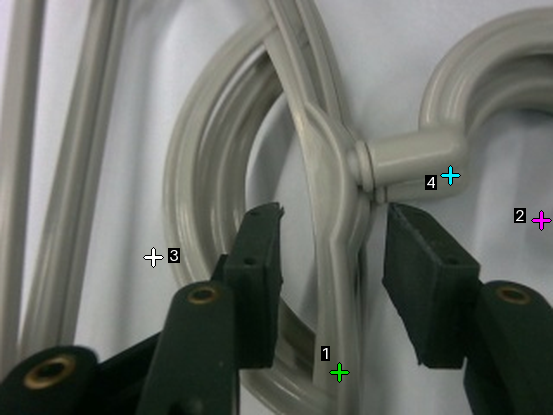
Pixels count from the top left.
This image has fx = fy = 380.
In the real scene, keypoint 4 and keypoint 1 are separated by 5.2 centimeters, point to point.
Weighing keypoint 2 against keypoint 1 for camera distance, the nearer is keypoint 1.
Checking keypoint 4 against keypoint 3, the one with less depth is keypoint 4.
